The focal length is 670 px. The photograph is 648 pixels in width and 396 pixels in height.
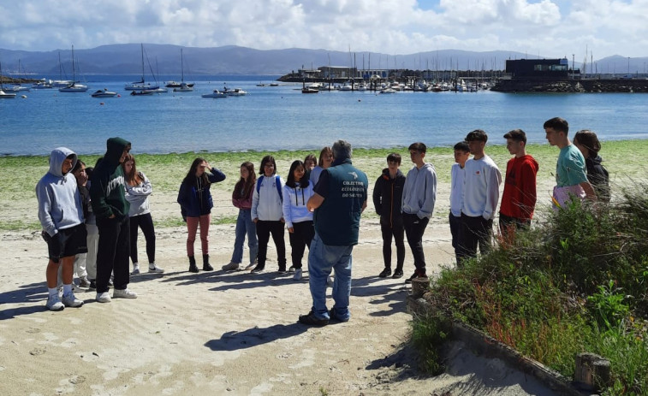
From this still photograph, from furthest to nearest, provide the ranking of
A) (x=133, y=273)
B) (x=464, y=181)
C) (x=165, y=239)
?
1. (x=165, y=239)
2. (x=133, y=273)
3. (x=464, y=181)

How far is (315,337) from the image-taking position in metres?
7.20

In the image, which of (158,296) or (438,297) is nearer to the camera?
(438,297)

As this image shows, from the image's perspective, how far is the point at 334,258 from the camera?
24.0 ft

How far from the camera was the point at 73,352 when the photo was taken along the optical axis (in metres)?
6.66

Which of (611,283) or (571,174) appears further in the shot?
(571,174)

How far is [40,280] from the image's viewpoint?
9.73 metres

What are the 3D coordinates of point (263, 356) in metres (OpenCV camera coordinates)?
(-0.60, 1.57, 6.69)

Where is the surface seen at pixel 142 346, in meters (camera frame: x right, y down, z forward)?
(-1.86, 1.53, 6.90)

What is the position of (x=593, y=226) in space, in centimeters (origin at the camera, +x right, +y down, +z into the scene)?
(264, 28, 659)

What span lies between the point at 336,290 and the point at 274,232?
8.78 feet

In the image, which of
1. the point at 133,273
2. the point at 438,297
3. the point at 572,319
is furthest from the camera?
the point at 133,273

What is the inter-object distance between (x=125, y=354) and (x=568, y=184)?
5161 mm

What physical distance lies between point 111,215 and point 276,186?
272 centimetres

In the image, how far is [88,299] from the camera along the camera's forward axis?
28.0 ft

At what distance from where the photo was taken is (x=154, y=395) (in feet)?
19.2

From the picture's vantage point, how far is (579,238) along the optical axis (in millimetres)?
6508

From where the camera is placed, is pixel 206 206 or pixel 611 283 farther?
pixel 206 206

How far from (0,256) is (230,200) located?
6.58 metres

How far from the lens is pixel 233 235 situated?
1320 cm

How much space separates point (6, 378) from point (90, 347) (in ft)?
2.92

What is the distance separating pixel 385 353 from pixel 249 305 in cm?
228

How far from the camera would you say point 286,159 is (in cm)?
2867
